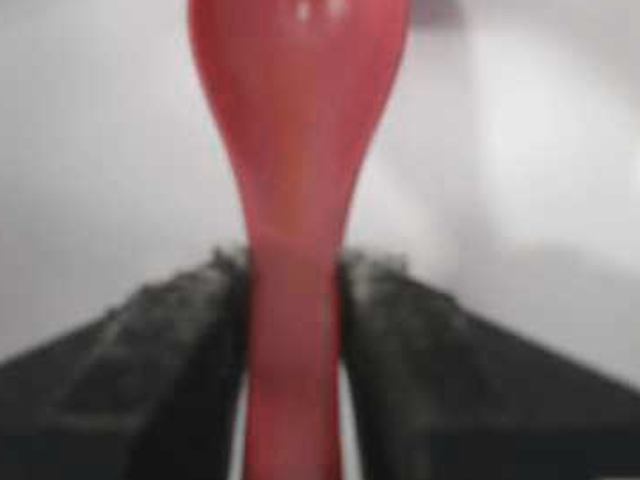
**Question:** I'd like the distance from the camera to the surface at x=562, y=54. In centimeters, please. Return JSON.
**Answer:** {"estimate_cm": 19.6}

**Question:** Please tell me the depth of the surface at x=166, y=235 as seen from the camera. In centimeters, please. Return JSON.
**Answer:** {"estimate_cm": 21.5}

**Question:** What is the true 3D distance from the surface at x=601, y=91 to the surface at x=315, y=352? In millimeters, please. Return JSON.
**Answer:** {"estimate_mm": 68}

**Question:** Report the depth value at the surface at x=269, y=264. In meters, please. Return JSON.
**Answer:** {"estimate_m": 0.164}

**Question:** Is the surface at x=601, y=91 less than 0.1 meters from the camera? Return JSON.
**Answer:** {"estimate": false}

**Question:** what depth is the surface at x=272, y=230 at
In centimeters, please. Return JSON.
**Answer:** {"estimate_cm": 16.7}

